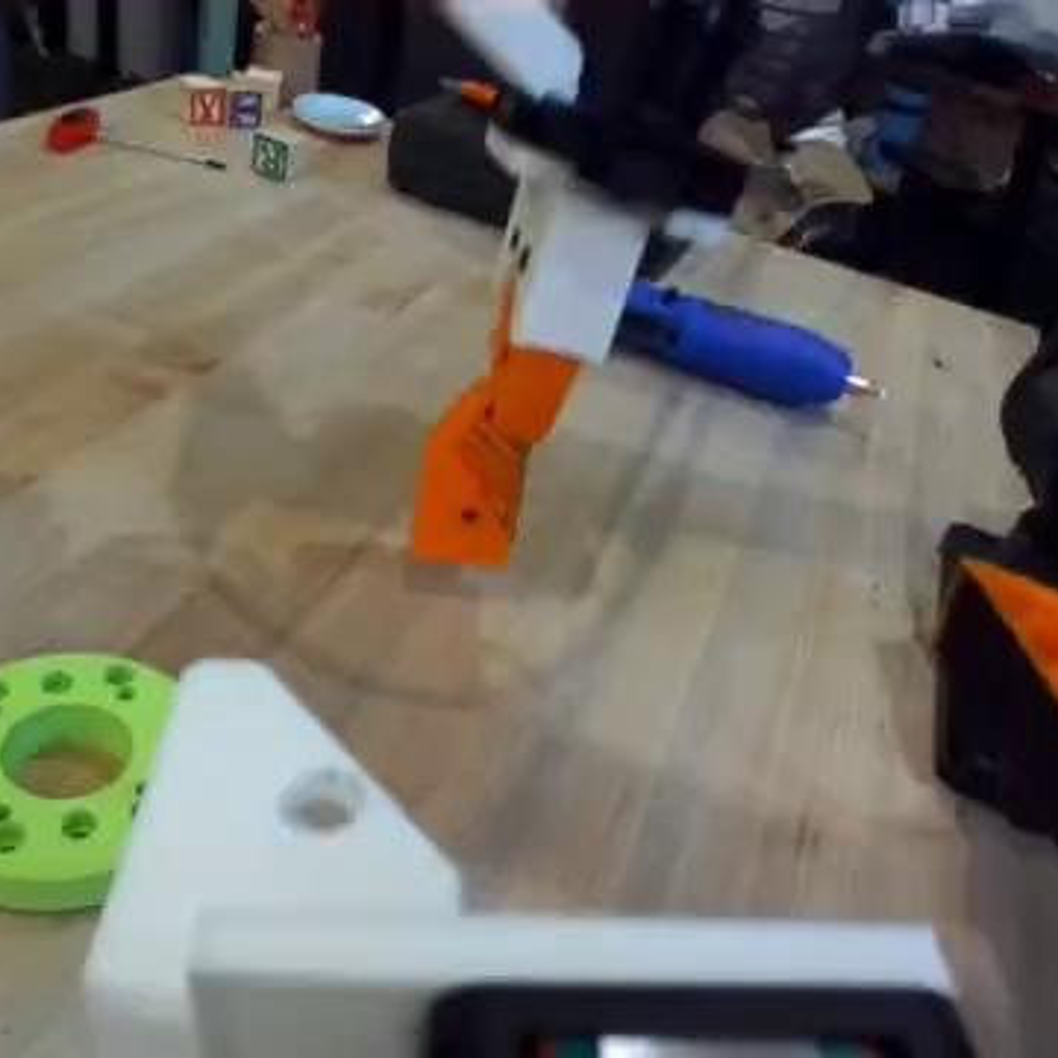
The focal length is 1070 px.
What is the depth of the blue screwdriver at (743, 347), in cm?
64.2
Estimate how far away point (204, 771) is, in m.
0.111
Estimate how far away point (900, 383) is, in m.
0.738
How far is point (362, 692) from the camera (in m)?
0.398
